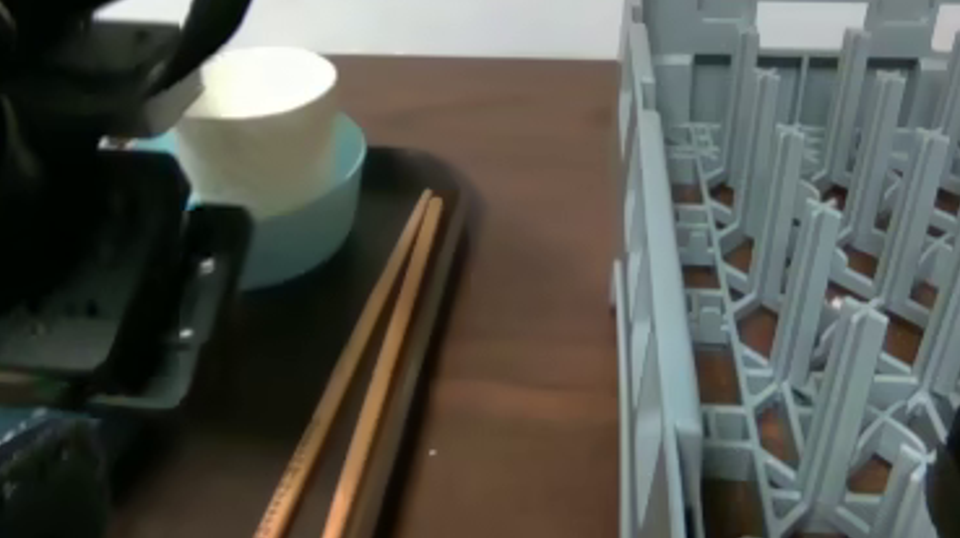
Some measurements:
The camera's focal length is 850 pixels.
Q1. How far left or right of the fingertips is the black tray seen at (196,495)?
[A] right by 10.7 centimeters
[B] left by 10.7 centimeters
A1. [B] left by 10.7 centimeters

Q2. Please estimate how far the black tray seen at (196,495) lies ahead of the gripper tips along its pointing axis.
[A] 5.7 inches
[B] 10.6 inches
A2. [A] 5.7 inches

